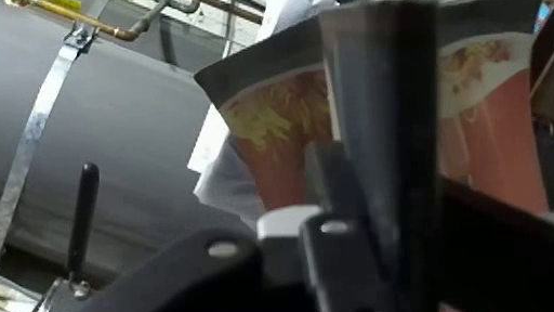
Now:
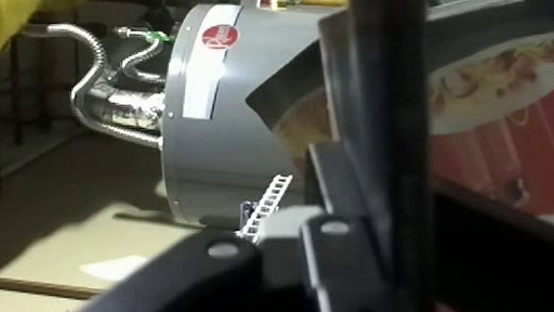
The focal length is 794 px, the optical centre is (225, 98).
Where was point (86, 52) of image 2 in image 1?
out of view
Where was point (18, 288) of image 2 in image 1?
out of view
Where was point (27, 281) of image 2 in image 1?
out of view
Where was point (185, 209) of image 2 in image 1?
out of view
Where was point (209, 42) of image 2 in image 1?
out of view
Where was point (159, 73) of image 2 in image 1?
out of view
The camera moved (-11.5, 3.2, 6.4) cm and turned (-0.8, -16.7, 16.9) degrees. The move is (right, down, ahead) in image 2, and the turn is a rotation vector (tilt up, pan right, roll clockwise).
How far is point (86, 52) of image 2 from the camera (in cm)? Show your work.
Same point in image 1: out of view, so can't triangulate
Depth: about 179.8 cm
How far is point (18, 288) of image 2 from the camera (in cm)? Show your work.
Same point in image 1: out of view, so can't triangulate
Depth: about 155.1 cm
